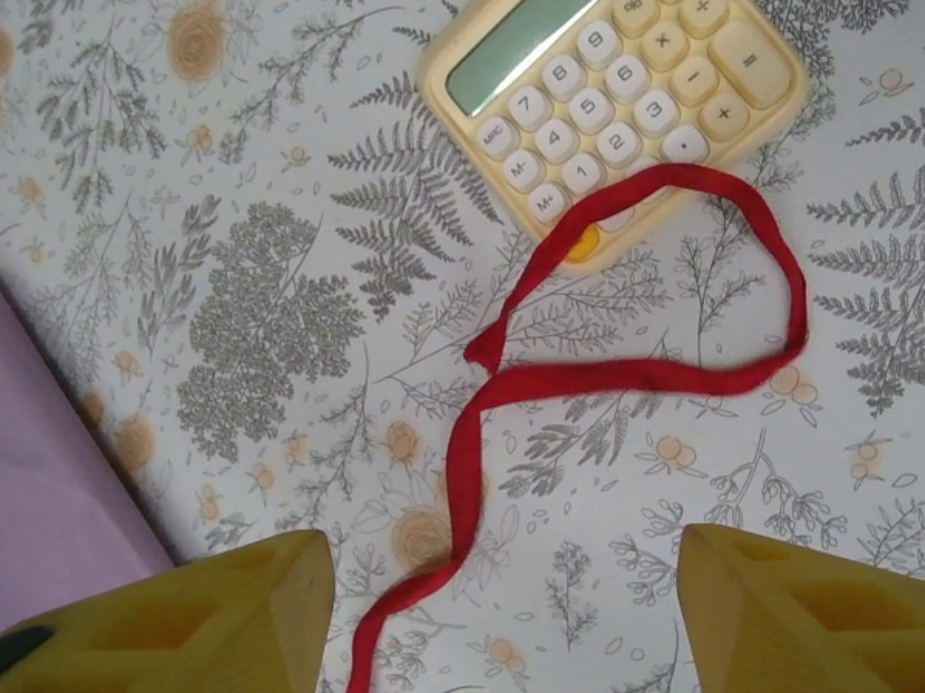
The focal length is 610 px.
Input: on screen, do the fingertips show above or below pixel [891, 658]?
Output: Above.
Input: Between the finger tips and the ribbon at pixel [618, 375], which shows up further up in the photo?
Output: The ribbon at pixel [618, 375].
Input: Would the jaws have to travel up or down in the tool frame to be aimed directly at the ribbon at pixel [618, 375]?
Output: Down.
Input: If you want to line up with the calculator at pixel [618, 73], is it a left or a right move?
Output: Right.
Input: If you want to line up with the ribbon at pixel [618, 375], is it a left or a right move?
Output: Right.
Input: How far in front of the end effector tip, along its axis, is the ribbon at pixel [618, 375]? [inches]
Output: 6.8 inches.
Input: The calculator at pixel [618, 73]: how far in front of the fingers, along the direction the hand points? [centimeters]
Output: 19.4 centimeters.
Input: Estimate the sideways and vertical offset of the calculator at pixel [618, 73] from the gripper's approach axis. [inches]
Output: Right by 1.9 inches; up by 2.5 inches.
